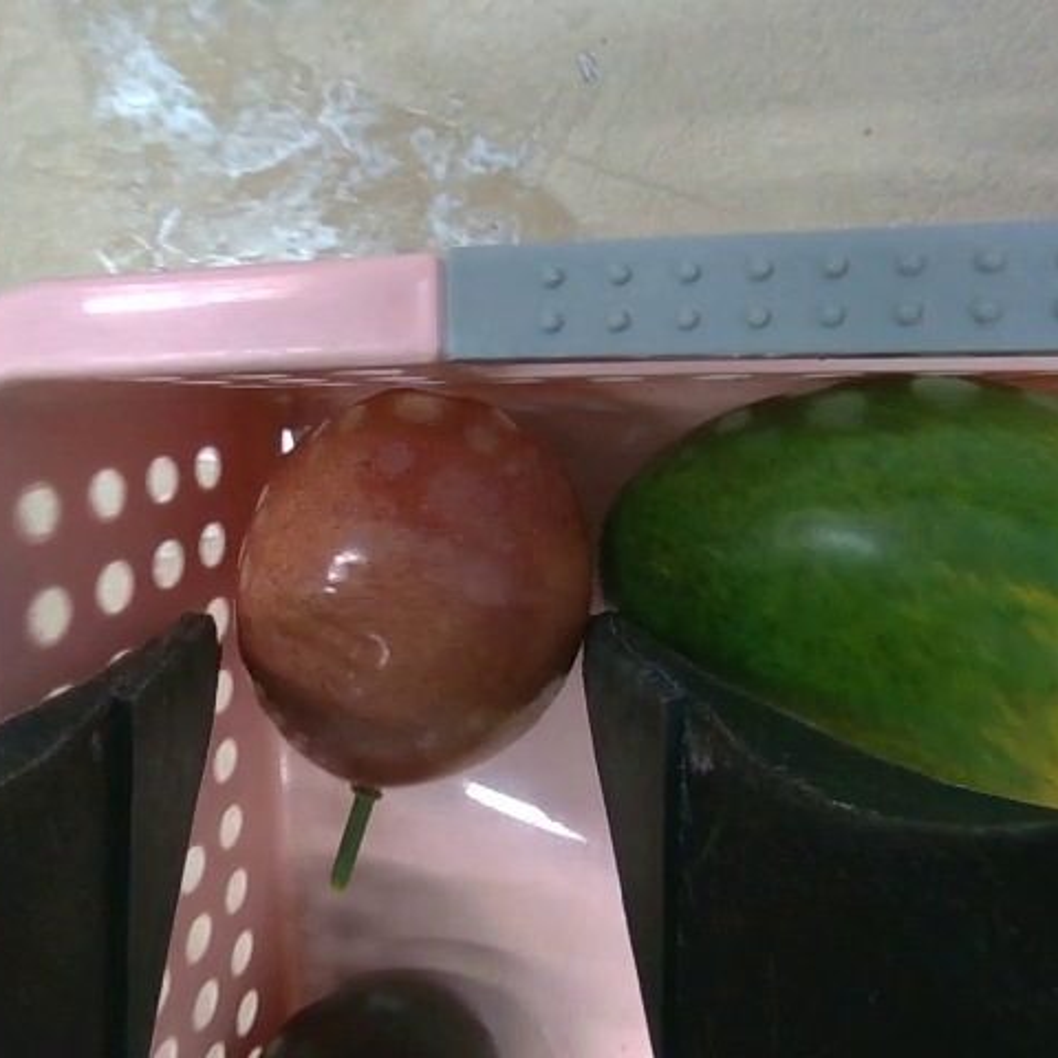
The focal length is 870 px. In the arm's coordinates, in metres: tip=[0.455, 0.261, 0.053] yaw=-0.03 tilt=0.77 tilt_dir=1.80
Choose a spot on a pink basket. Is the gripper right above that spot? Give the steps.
Pink basket: pixel (106, 419)
Where the gripper would land: (400, 632)
Offset right in the image ≈ -0.037 m
Offset up in the image ≈ 0.037 m
Image right, in the arm's axes = (cos(yaw), sin(yaw)) = (cos(-0.03), sin(-0.03)) = (1.000, -0.030)
Image up, in the arm's axes = (-sin(yaw), cos(yaw)) = (0.030, 1.000)
Move = offset right × image right + offset up × image up = -0.037 × (1.000, -0.030) + 0.037 × (0.030, 1.000) = (-0.036, 0.038) m
Target = tip + move = (0.455, 0.261) + (-0.036, 0.038) = (0.419, 0.299) m
Distance to move = √((-0.036)² + 0.038²) = 0.052 m
Lined up (within 0.02 m)? 0.052 ≥ 0.02, so no
